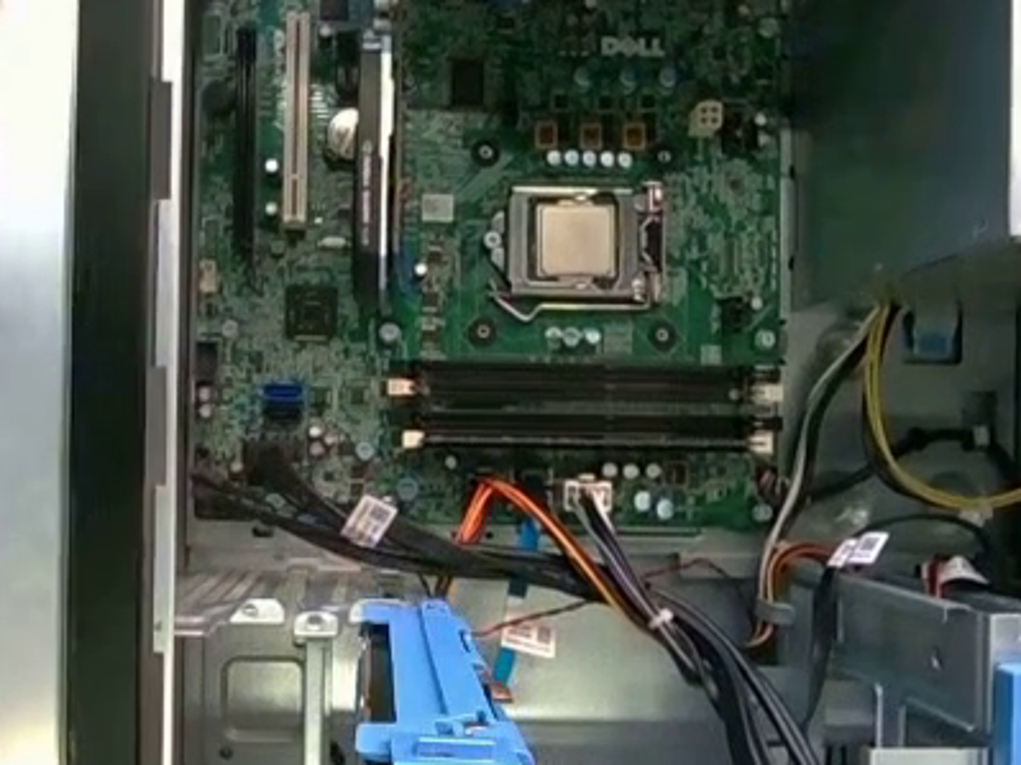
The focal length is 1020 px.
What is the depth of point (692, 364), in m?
0.421
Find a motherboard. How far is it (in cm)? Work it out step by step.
Pixel: (490, 236)
Opposite edges: (196, 226), (779, 241)
Size in the image = √((779 - 196)² + (241 - 226)²) = 583 px
Physical size ≈ 24.4 cm
Depth = focal length · physical size / size in the image = 1020 · 24.4 / 583 = 42.7 cm
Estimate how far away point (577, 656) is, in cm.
44.0
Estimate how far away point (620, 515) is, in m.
0.420
